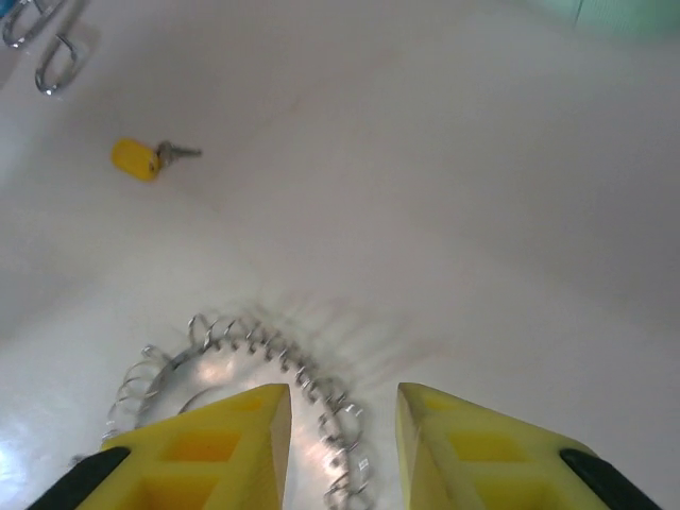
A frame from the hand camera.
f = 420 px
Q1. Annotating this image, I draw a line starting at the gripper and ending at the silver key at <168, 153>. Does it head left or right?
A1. Left.

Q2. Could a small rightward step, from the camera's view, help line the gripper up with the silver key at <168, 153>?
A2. No.

